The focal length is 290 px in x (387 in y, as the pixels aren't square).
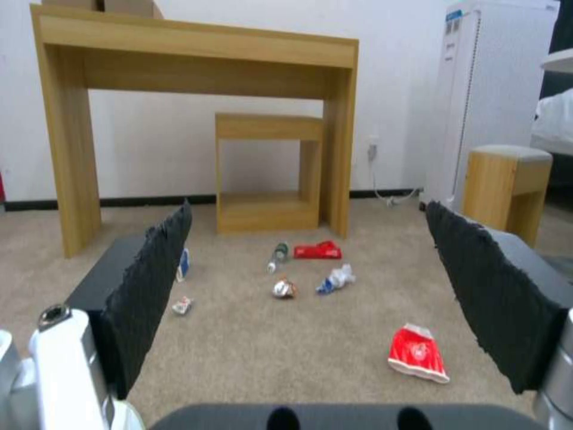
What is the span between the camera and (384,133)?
2219mm

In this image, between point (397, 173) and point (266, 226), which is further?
point (397, 173)

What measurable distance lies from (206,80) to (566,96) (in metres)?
2.624

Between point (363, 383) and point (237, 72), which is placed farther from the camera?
point (237, 72)

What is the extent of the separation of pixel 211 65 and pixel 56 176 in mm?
837

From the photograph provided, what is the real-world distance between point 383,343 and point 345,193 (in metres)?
0.746

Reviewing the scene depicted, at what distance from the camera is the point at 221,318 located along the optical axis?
0.971 m

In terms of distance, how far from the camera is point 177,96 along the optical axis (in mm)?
1833

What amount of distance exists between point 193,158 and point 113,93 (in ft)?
1.792

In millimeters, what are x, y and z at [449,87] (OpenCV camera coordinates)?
(1012, -600, 1778)

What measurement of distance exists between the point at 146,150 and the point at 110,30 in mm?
764

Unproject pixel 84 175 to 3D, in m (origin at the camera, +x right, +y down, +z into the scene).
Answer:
(-1.010, -0.146, 1.405)

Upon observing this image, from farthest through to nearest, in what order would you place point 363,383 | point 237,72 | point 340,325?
point 237,72, point 340,325, point 363,383

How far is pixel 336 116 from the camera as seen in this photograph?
1.583m

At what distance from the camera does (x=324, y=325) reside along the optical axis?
3.170ft

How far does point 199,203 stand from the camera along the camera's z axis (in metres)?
1.962

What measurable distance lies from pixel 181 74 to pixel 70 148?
598 millimetres

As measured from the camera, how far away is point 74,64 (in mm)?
1324

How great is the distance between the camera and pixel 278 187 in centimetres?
208.3

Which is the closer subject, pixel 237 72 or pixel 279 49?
pixel 279 49

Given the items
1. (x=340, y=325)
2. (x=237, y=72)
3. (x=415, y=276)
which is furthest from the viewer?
(x=237, y=72)

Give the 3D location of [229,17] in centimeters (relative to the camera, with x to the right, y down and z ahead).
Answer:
(-36.9, -93.9, 180.0)

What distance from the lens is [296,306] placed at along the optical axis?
1.047 meters
